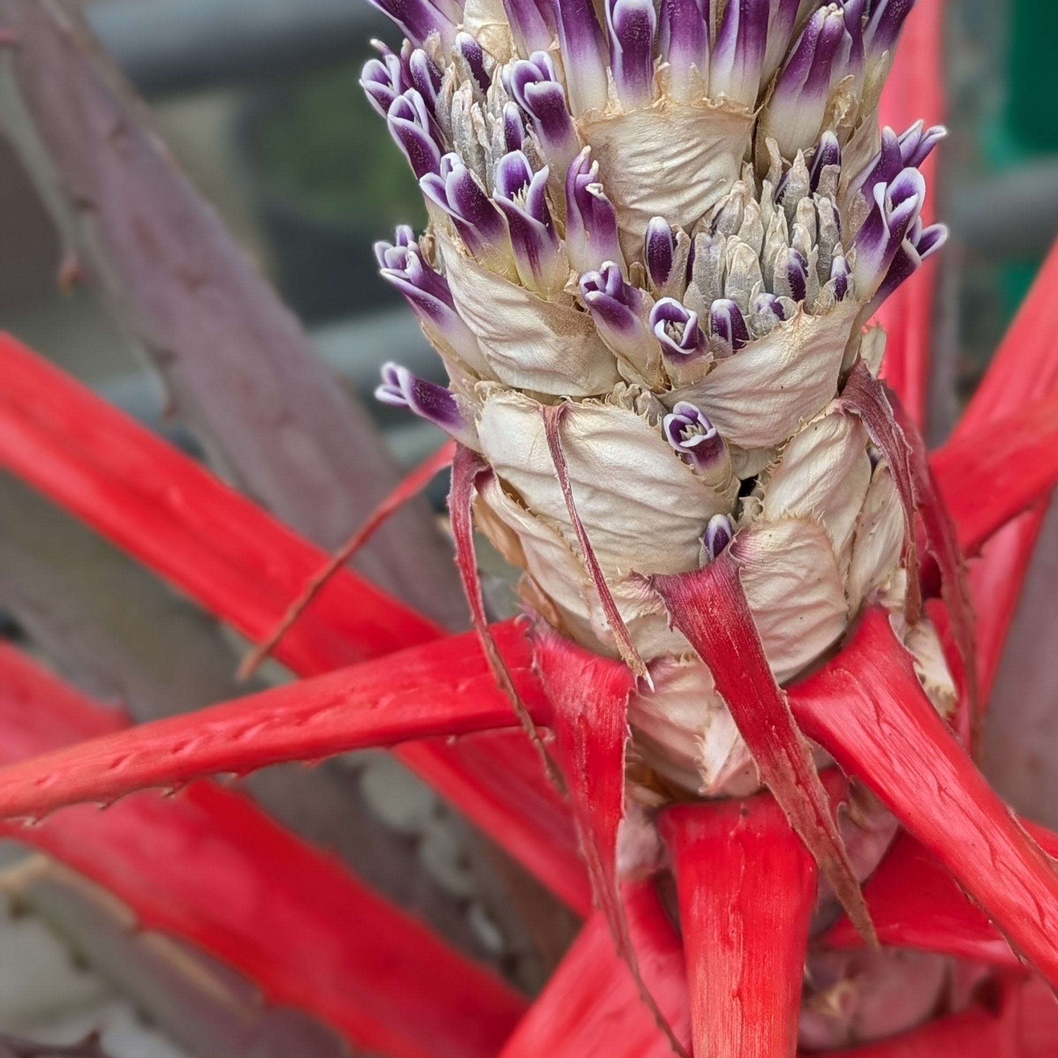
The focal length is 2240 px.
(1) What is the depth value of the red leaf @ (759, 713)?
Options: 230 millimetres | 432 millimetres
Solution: 432 millimetres
